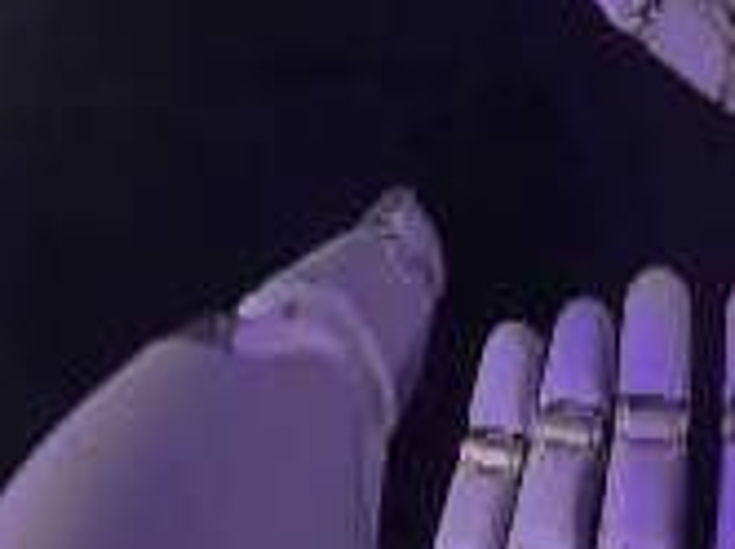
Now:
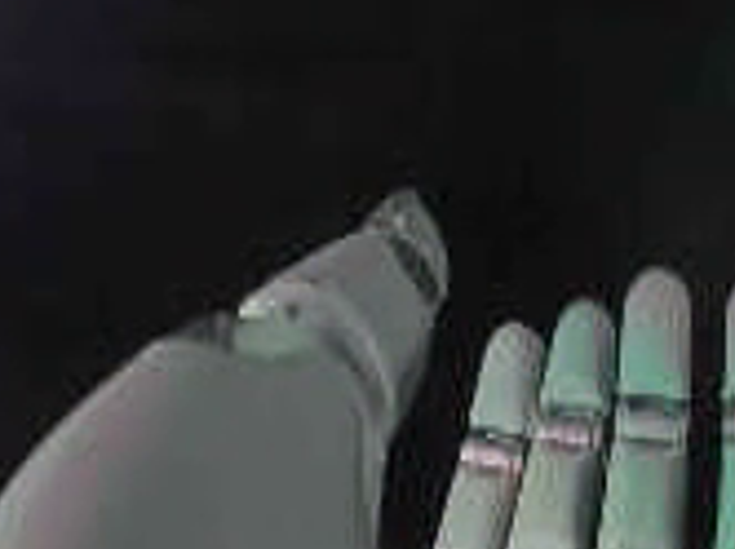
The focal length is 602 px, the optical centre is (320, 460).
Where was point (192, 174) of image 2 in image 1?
[210, 194]
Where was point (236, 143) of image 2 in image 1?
[255, 163]
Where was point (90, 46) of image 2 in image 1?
[108, 62]
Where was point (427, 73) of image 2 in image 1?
[445, 93]
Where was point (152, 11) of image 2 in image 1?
[170, 28]
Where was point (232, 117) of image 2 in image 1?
[250, 136]
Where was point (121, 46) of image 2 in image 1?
[139, 63]
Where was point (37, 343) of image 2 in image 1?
[55, 360]
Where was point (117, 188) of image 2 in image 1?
[135, 206]
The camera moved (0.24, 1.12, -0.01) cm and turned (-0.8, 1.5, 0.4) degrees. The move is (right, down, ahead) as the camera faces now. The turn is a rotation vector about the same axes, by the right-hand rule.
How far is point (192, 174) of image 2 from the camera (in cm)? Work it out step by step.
Match in image 1: (210, 194)
Lens distortion: too large to triangulate
Depth by eye ≈ 71.6 cm
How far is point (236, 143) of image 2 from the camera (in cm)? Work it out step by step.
Match in image 1: (255, 163)
Lens distortion: too large to triangulate
Depth by eye ≈ 70.2 cm
